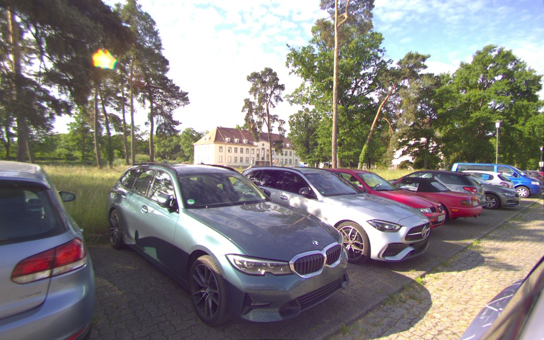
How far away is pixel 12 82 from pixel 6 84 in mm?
264

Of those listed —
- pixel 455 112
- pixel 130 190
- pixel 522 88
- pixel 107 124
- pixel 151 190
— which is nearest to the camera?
pixel 151 190

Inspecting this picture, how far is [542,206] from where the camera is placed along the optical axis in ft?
40.2

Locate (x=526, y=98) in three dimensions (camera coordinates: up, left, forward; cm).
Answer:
(1264, -4978, 5436)

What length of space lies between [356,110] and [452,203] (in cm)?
4437

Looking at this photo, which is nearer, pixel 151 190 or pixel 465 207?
pixel 151 190

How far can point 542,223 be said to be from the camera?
7.97 m

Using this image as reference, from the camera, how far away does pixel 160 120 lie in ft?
157

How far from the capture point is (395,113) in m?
48.4

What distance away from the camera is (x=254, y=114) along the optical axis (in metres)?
60.0

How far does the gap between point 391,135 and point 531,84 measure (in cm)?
3186

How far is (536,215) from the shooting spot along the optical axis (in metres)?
9.84

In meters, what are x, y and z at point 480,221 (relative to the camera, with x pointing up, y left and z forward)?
(-1.57, -6.24, 8.28)

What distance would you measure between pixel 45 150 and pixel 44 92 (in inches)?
3654

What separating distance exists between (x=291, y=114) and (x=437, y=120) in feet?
117

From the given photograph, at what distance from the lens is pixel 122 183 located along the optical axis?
5.05 m

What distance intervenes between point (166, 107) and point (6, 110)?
4543 cm

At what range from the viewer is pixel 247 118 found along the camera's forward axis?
189ft

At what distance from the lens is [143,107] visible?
4158 centimetres

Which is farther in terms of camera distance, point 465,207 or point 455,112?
point 455,112

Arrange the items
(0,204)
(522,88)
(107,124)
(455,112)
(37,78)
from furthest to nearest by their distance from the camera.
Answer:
(522,88), (455,112), (107,124), (37,78), (0,204)

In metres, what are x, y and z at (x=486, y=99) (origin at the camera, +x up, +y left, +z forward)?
(13.28, -44.58, 57.55)

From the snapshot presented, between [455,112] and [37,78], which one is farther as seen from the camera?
[455,112]
